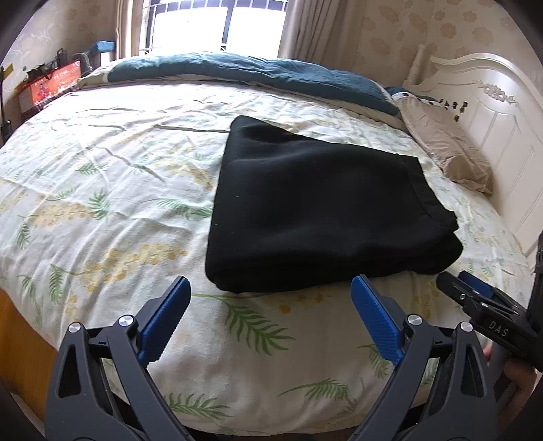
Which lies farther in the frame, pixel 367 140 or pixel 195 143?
pixel 367 140

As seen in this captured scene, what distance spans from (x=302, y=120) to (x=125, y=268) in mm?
458

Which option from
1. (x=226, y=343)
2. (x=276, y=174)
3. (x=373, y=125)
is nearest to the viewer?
(x=226, y=343)

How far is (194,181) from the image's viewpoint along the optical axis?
228 mm

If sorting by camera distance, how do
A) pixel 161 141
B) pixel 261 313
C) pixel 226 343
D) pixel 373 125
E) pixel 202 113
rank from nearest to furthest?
pixel 226 343, pixel 261 313, pixel 161 141, pixel 202 113, pixel 373 125

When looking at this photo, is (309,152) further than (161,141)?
No

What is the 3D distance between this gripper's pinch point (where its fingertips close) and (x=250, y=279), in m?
0.014

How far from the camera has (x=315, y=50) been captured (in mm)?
1103

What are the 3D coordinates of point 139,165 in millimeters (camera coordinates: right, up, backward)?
(-172, 71, -229)

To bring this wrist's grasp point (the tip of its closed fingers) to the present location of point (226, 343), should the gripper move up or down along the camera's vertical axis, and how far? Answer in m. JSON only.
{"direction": "down", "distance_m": 0.053}

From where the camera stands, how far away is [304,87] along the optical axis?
0.630 m

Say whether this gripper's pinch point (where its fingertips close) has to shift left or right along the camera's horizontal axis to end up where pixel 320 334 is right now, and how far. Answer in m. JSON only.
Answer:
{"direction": "right", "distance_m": 0.039}

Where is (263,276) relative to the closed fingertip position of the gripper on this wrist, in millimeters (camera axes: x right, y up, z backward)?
(-5, -2, -1)

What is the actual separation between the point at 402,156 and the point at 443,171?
1.260ft

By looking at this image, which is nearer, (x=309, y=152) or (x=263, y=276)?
(x=263, y=276)

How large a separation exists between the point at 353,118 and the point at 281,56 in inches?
36.80

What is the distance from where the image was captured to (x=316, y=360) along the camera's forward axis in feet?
0.421

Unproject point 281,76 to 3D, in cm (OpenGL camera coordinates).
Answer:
(3.7, 50.8, -61.9)

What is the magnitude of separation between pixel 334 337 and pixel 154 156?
299mm

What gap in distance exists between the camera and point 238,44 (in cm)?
121.1

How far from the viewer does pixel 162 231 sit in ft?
0.569

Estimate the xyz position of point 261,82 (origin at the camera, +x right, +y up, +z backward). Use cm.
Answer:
(-3.4, 48.9, -63.1)

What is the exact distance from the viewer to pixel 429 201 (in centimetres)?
20.9

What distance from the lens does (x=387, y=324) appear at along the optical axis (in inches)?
2.78

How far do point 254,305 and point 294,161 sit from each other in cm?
13.7

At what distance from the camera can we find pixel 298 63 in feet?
2.302

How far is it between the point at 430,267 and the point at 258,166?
0.732ft
